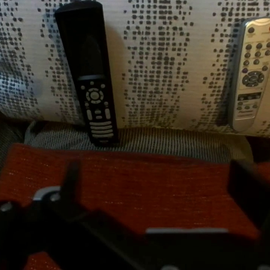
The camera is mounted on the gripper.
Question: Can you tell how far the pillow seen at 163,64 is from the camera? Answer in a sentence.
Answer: It's roughly 0.399 metres from the lens.

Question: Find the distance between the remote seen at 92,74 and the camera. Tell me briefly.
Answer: Depth: 0.391 metres.

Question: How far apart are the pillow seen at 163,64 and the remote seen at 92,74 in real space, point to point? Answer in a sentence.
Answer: I'd say 0.102 metres.

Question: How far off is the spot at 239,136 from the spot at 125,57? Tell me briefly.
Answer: Straight line: 0.289 metres.

